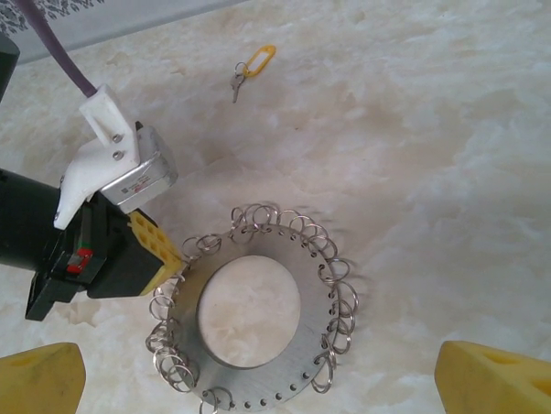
gripper close to the silver key: should it move right or left to back off? right
Does the gripper's pointing line miss the yellow key tag by more than 3 cm? Return a boolean. true
